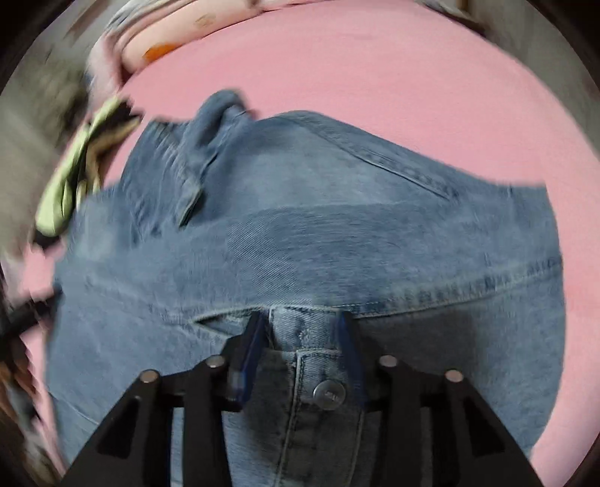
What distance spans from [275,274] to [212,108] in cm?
14.9

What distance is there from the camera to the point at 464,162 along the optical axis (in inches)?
5.24

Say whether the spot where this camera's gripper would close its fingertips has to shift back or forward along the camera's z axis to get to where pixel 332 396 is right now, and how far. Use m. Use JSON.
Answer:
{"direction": "back", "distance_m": 0.033}

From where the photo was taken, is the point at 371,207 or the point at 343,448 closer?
the point at 343,448

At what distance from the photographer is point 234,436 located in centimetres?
9.1

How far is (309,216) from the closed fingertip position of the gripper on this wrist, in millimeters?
61

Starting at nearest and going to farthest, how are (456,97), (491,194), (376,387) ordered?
(376,387) → (491,194) → (456,97)

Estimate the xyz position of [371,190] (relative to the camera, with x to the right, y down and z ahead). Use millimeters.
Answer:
(45, -43, 138)

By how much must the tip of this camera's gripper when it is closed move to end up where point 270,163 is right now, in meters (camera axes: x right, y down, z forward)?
(-0.021, -0.100, 0.015)

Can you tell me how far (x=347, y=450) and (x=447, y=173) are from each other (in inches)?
7.26

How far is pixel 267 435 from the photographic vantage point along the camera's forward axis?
0.091 m

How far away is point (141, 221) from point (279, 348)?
17.0cm

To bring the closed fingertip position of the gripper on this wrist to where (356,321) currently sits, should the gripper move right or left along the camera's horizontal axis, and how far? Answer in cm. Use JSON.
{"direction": "right", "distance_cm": 2.6}

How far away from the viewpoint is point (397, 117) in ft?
0.525

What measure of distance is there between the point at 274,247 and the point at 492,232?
0.458 ft

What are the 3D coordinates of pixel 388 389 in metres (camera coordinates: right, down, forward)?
(0.029, 0.044, 0.064)

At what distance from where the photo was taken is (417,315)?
4.06 inches

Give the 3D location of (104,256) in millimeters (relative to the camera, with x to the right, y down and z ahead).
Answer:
(-208, -2, 177)

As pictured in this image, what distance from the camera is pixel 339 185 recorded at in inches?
5.54

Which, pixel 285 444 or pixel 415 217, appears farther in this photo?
pixel 415 217

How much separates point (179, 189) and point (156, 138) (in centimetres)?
9.5

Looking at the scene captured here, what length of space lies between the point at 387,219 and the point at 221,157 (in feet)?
0.391

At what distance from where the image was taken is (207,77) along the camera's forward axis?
28.7 cm

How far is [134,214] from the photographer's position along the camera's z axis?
0.584 feet

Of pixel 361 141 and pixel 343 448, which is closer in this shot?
pixel 343 448

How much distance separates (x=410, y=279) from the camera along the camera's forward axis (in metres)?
0.111

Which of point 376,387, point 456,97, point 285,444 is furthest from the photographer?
point 456,97
